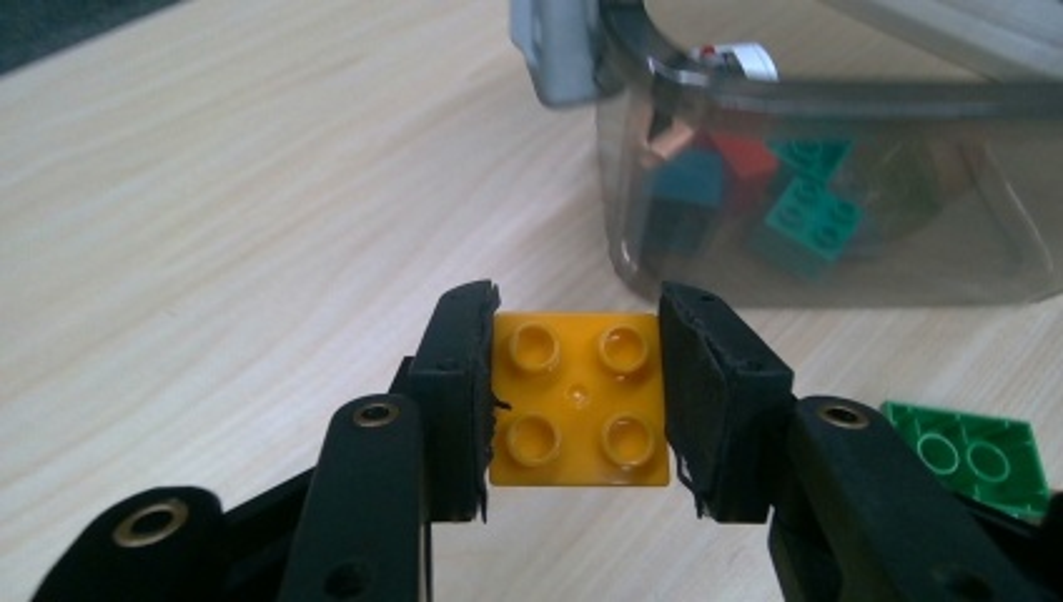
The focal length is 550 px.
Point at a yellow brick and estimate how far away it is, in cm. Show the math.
Location: (572, 359)
Opposite edges: (579, 314), (579, 485)
Span in the image = 485 − 314 = 171 px
Real span ≈ 3.1 cm
Depth = focal length × real span / span in the image = 550 × 3.1 / 171 = 10.0 cm
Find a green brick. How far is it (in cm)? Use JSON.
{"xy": [976, 450], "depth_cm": 18.5}
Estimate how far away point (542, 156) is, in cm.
27.2
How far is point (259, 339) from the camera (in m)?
0.23
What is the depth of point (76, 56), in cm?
31.2
